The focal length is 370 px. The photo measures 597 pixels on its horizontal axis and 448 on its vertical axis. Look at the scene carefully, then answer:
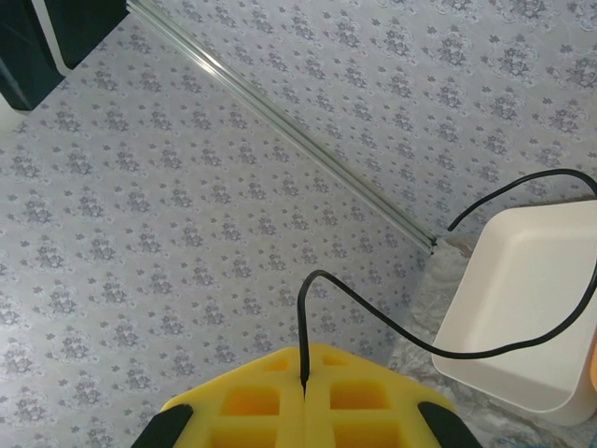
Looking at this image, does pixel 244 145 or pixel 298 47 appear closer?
pixel 298 47

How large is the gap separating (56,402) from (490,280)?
862mm

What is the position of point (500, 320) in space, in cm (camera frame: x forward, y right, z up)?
(70.1, 38.9, -18.7)

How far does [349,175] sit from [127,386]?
0.689 metres

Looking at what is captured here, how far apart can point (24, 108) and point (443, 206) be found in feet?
11.095

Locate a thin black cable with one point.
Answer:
(393, 328)

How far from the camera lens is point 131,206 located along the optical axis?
73.7 centimetres

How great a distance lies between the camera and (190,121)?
2.660 feet

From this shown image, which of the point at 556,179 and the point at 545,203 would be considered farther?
the point at 545,203

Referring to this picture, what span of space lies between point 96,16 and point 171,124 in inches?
118.17

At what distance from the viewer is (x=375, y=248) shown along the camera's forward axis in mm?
987

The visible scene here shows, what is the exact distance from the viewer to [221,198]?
0.821 metres

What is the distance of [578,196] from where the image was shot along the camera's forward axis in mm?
660

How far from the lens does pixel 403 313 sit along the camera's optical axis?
0.996 m

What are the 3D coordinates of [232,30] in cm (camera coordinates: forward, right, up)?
(73.0, -13.5, 39.2)

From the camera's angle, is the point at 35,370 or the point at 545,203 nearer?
the point at 35,370

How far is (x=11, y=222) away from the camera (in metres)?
0.644

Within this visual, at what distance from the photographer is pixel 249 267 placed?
82.9 cm
